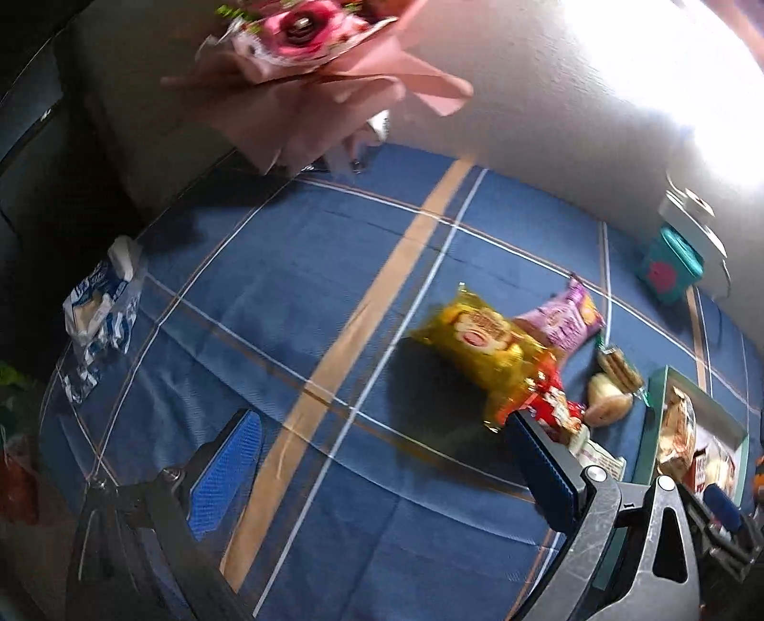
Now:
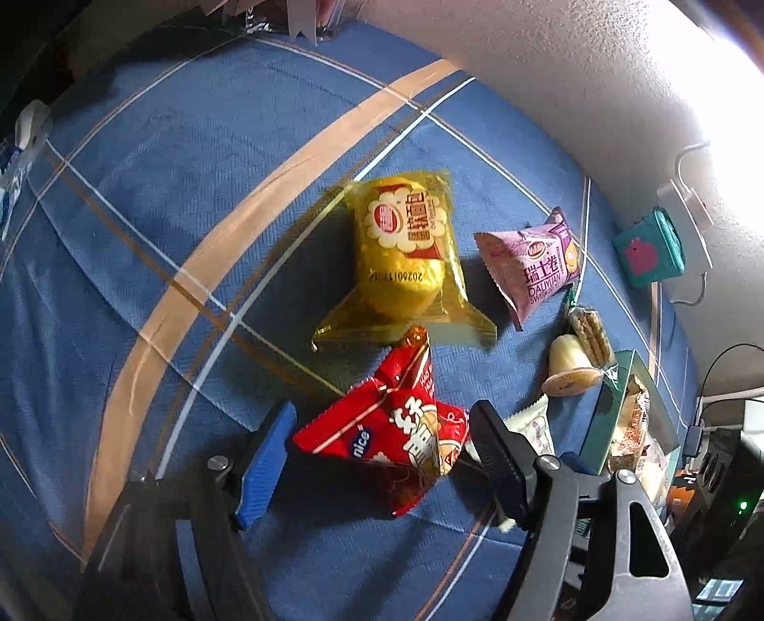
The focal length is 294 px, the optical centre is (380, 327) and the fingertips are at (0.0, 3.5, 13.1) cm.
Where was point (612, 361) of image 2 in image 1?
[641, 384]
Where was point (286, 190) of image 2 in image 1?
[372, 316]
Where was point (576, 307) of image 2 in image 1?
[602, 349]
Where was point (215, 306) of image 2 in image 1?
[338, 403]
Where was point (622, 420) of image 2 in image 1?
[668, 429]
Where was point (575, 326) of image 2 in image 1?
[602, 365]
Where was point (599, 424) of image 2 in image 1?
[647, 438]
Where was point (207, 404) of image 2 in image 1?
[340, 467]
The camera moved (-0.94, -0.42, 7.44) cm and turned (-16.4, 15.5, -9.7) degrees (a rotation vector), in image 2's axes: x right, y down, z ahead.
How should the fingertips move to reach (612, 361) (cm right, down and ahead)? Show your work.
Same point in image 1: (641, 384)
Lens distortion: too large to triangulate
Depth ≈ 16.9 cm
Right of the camera ≈ 17.5 cm
Down from the camera ≈ 2.5 cm
Offset = (right, down, depth) - fingertips = (17.5, 2.5, 16.9) - (0.0, 3.5, 13.1) = (17.5, -1.0, 3.8) cm
If I closed now, would that point be between the fingertips? no
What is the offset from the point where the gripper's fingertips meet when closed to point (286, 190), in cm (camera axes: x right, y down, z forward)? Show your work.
Same point in image 1: (372, 316)
Lens distortion: too large to triangulate
Depth ≈ 15.6 cm
Right of the camera ≈ -5.6 cm
Down from the camera ≈ -8.3 cm
Offset = (right, down, depth) - fingertips = (-5.6, -8.3, 15.6) - (0.0, 3.5, 13.1) = (-5.6, -11.8, 2.5) cm
If I closed now, would that point be between the fingertips? no
